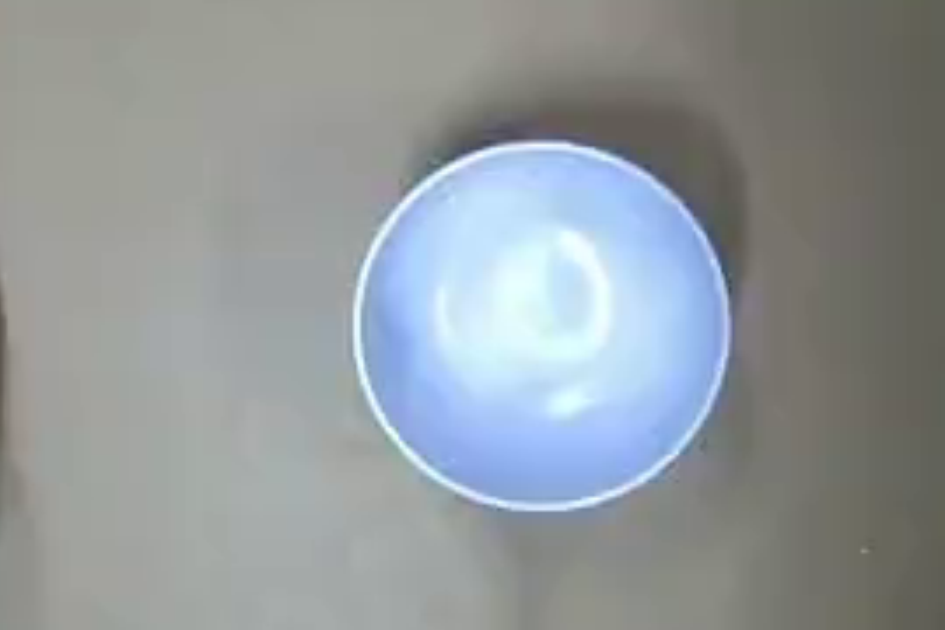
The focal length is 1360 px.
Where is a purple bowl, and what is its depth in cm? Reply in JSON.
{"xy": [544, 327], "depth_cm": 52.9}
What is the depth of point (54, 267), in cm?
54.9
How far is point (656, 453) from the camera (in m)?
0.496
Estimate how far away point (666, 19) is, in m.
0.523
